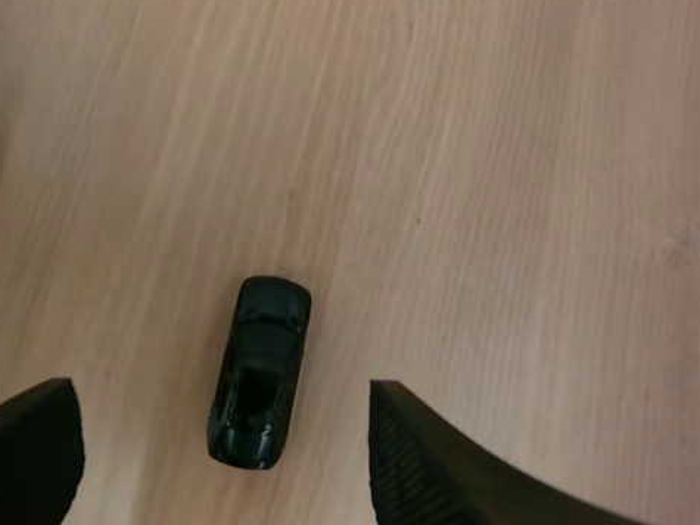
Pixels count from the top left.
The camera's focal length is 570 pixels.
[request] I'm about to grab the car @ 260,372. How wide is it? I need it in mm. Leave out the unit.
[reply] 27
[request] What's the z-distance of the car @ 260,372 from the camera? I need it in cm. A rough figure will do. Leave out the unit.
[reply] 20
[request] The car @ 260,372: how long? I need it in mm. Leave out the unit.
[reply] 67
